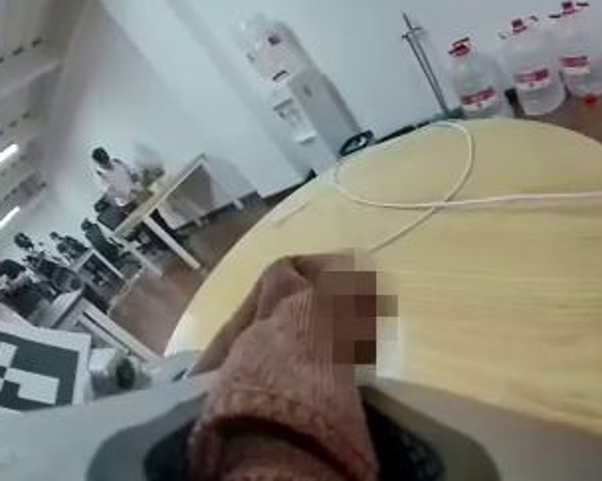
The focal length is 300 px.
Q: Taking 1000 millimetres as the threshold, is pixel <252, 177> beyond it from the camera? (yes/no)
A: yes
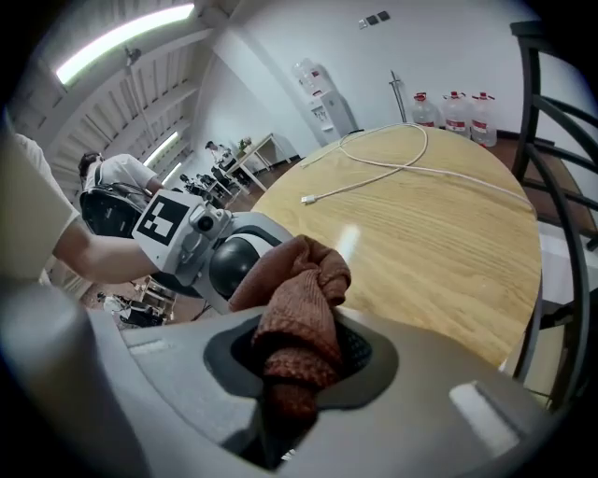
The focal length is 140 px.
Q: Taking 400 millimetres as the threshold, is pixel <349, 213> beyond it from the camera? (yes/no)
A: no
